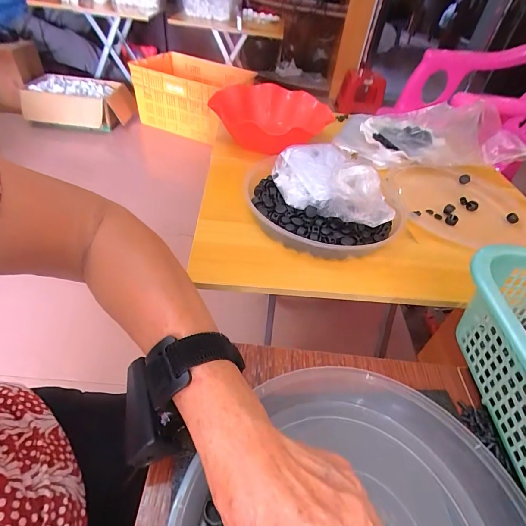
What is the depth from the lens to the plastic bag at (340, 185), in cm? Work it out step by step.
Opposite edges: (271, 174), (395, 210)
Actual size across the line of sight: about 18.6 cm
Size in pixels = sqrt((395 - 271)^2 + (210 - 174)^2) = 129 px
Focal length: about 330 px
Distance = focal length * actual size / size in pixels = 330 * 18.6 / 129 = 47.6 cm
